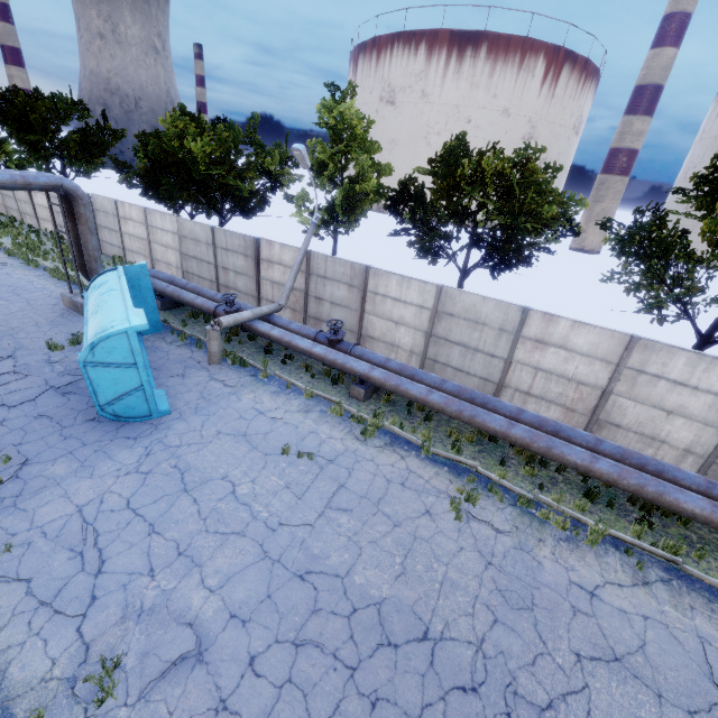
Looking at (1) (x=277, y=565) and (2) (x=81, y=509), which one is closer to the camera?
(1) (x=277, y=565)

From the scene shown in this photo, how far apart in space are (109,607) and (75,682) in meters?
0.98

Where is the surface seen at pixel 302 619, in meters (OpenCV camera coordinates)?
(-0.96, 4.41, 6.07)

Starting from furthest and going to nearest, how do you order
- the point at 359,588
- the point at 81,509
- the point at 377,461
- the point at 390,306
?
the point at 390,306 → the point at 377,461 → the point at 81,509 → the point at 359,588

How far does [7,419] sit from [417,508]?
1079 centimetres

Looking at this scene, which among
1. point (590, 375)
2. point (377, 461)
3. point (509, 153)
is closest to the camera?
point (377, 461)

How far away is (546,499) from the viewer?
900cm

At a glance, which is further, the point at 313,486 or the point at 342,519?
the point at 313,486

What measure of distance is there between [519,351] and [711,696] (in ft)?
27.1

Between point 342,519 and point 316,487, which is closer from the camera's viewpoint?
point 342,519

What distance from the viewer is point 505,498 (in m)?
8.98

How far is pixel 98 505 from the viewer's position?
749cm

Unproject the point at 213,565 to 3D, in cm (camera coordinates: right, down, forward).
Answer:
(-270, 385, 668)

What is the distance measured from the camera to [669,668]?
610 cm

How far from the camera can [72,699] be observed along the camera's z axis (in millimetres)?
4859

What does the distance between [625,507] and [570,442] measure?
6.52 ft

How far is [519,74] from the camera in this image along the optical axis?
6272cm

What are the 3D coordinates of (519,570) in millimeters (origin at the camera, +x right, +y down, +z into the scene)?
(3300, 4335, 7359)

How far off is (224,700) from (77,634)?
254 cm

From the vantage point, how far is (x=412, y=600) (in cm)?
656

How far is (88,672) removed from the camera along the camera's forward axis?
5078 mm

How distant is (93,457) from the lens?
28.2ft

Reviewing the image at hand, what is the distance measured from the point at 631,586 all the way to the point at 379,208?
263 feet
